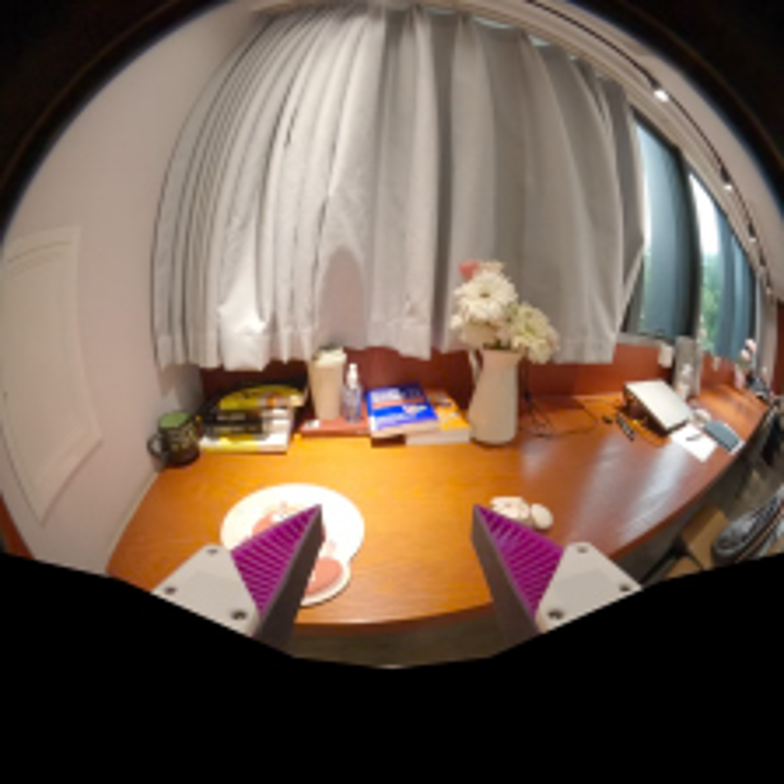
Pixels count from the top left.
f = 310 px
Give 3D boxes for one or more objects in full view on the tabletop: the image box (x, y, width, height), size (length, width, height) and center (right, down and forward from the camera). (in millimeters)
white computer mouse: [532, 504, 21, 28], [40, 27, 29], [242, 211, 416] mm

